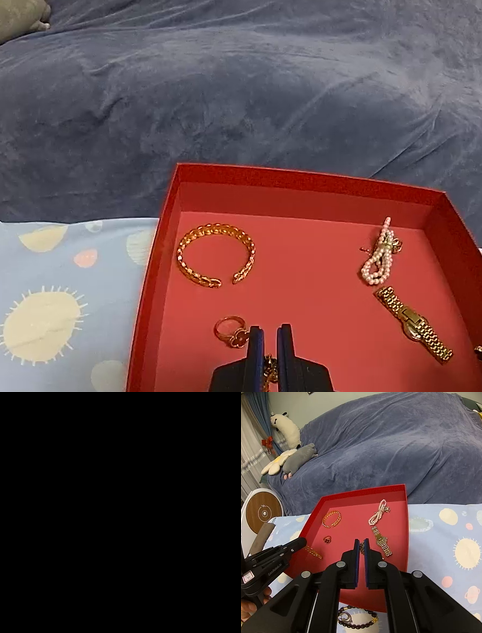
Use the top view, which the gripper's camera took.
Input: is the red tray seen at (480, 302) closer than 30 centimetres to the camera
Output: Yes.
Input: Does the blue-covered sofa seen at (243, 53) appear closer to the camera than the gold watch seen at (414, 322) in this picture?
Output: No.
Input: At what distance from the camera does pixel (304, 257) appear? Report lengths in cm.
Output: 25.7 centimetres.
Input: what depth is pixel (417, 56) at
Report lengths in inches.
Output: 33.4 inches.
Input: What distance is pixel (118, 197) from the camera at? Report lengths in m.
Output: 0.704 metres.
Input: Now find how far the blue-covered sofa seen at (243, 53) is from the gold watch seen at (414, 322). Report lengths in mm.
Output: 618 millimetres.
